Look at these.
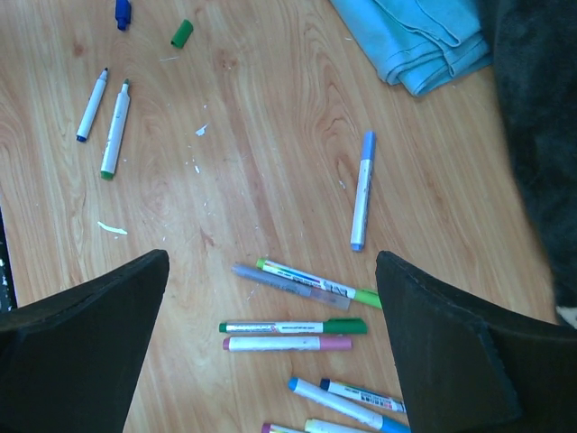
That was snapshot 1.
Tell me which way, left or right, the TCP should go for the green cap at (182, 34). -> Left.
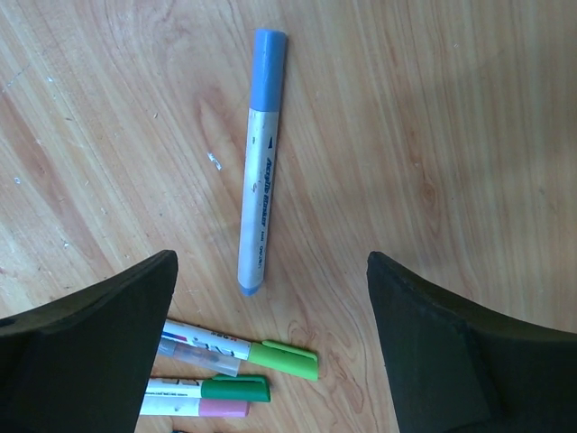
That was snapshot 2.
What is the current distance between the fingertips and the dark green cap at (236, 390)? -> ~108 millimeters.
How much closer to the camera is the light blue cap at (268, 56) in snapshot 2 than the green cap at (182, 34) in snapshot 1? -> 248 millimeters.
